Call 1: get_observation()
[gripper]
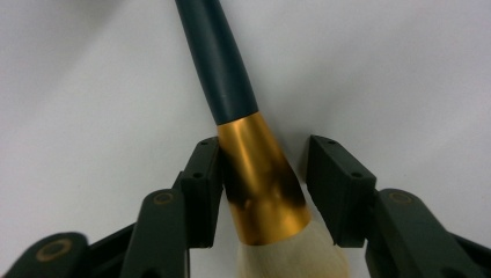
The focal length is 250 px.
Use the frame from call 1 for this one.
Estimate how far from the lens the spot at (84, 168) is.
4.2 inches or so.
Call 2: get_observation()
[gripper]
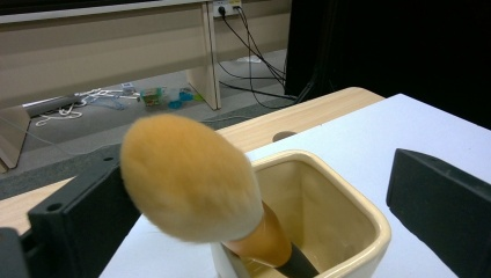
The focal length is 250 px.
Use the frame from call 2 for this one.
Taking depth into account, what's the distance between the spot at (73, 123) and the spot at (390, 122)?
Approximately 72.9 inches.
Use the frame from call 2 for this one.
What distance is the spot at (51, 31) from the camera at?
It's about 42.6 inches away.
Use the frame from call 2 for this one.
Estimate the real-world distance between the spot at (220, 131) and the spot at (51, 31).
My estimate is 44.4 inches.
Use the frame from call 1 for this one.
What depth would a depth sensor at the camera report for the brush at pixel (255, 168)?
That's 3.1 inches.
